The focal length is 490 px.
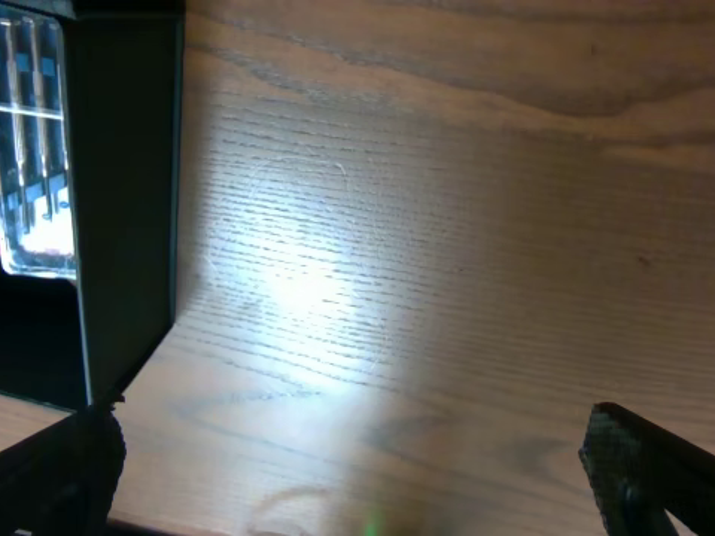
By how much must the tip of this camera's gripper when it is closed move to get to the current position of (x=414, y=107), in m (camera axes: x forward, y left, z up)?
(0.128, -0.028, 0.108)

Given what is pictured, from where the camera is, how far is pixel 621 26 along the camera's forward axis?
19.8 cm

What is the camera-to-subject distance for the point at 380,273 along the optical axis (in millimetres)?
267

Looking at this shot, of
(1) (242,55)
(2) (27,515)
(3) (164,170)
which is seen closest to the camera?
(2) (27,515)

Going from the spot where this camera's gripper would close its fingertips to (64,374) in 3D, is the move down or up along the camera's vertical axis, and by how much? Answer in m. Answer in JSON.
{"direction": "down", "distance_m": 0.021}

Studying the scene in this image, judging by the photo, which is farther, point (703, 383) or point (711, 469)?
point (703, 383)

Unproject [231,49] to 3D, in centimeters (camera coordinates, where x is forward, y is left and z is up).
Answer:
(22.0, 5.8, 10.1)

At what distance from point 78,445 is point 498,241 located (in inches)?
8.36

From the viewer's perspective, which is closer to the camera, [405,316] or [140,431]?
[405,316]

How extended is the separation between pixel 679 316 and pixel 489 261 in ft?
0.346

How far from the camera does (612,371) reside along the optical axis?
10.99 inches

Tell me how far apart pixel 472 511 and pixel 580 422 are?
11.1cm

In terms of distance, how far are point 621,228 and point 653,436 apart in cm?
18.6

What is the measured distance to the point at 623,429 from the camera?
0.084 meters

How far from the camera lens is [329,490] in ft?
1.184

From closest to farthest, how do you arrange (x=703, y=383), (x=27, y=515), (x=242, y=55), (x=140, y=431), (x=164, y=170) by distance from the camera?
(x=27, y=515)
(x=242, y=55)
(x=164, y=170)
(x=703, y=383)
(x=140, y=431)

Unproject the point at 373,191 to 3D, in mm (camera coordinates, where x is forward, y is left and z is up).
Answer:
(245, -8, 39)

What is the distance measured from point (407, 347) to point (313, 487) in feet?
0.496

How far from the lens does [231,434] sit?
345 millimetres

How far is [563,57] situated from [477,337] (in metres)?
0.150

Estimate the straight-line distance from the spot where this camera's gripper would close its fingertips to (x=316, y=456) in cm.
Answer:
27.0

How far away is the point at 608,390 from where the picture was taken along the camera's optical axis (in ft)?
0.937

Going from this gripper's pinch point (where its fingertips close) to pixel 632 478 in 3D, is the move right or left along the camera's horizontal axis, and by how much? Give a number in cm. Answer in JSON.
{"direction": "right", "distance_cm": 4.8}

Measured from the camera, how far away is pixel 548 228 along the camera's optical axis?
9.56 inches

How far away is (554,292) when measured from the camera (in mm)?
259

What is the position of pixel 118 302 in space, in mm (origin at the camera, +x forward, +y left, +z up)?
(229, 115, -17)

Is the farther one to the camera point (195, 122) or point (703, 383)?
point (703, 383)
